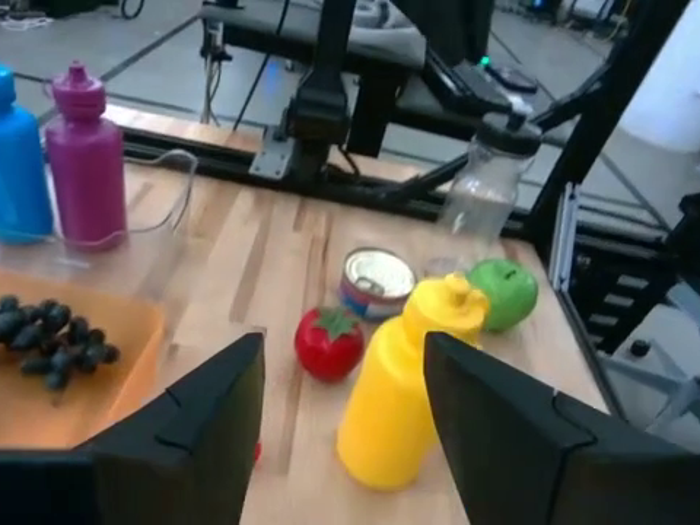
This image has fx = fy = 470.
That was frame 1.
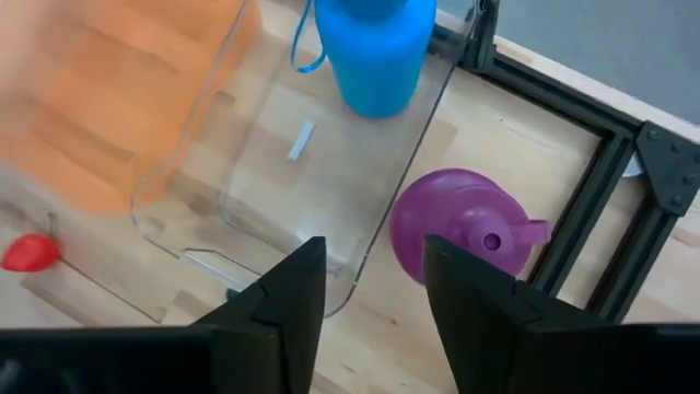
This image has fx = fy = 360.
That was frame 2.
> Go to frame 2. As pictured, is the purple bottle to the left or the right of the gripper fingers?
Right.
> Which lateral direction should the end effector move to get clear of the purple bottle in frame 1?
Right.
